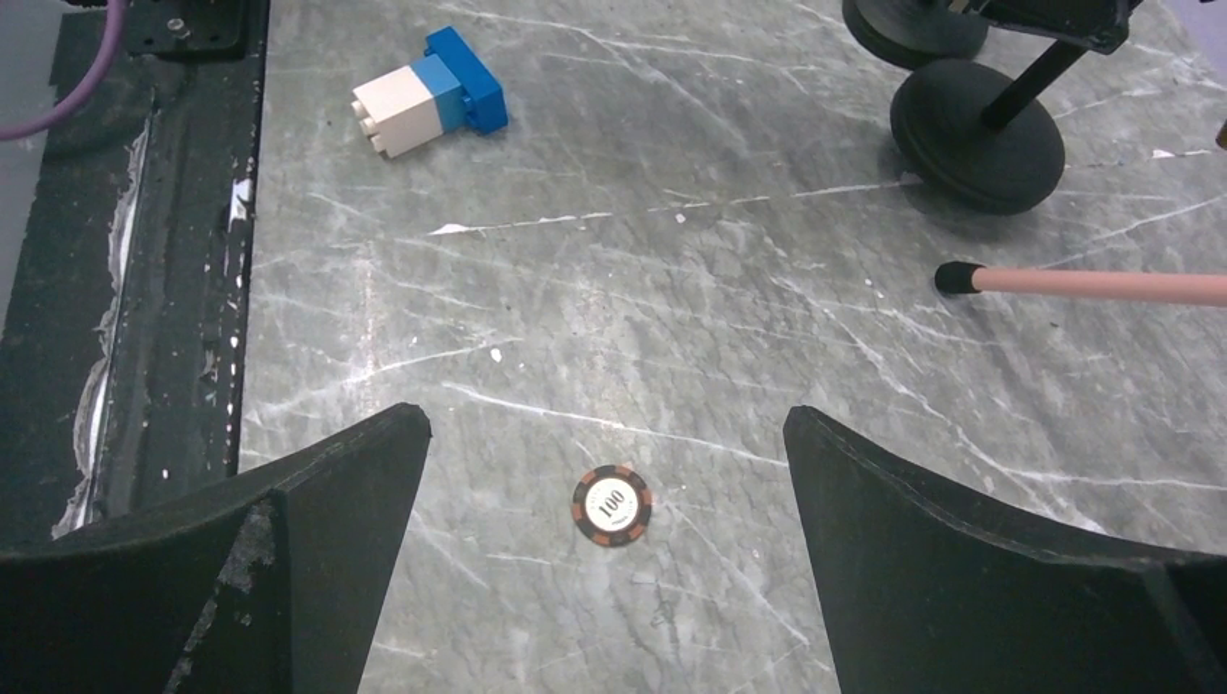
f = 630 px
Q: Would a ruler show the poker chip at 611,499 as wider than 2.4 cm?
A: yes
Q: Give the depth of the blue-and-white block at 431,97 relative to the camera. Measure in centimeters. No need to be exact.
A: 38 cm
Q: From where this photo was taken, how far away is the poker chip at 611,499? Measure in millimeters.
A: 319 mm
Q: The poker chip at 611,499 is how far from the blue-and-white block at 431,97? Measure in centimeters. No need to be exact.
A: 26 cm
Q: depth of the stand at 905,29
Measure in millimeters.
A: 458 mm
